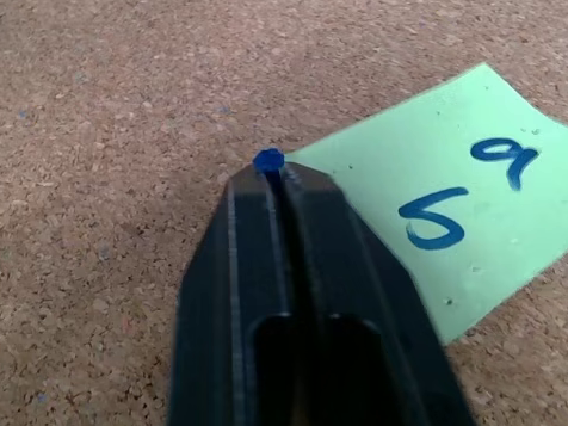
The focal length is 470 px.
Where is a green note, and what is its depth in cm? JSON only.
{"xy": [520, 180], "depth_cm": 10.8}
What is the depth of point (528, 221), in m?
0.101
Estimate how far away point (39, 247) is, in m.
0.101
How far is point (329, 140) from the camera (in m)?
0.117
